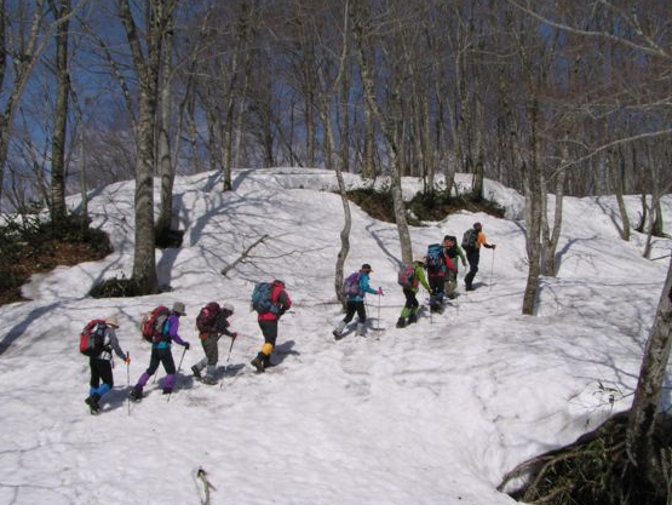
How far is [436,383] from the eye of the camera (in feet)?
25.2

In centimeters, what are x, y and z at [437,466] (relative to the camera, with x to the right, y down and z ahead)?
(134, 283, 608)

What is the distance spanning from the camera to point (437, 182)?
21.5 metres

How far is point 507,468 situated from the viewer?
20.3ft

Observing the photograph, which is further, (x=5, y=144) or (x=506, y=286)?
(x=506, y=286)

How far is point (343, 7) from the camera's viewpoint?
1291 centimetres

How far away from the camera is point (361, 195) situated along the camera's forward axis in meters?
19.0

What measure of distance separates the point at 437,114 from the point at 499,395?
22416 mm

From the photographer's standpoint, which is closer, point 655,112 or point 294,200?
point 655,112

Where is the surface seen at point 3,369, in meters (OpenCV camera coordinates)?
(-5.62, 1.98, 7.82)

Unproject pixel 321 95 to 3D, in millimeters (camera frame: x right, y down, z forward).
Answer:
(-361, -3917, 11607)

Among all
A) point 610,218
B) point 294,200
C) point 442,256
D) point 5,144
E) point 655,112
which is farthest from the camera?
point 610,218

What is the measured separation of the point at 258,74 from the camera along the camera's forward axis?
26.8 meters

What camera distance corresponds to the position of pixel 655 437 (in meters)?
6.00

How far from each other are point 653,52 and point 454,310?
6.77m

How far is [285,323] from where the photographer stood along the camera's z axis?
10.4m

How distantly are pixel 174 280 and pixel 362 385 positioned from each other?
21.3 feet

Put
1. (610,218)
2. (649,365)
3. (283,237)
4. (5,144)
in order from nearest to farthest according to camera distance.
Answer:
1. (649,365)
2. (5,144)
3. (283,237)
4. (610,218)

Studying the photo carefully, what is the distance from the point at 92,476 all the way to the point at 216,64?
23.5m

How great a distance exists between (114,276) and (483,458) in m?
9.62

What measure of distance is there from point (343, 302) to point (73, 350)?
5.70m

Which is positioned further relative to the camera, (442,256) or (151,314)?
(442,256)

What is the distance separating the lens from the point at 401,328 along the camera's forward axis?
10.0 m
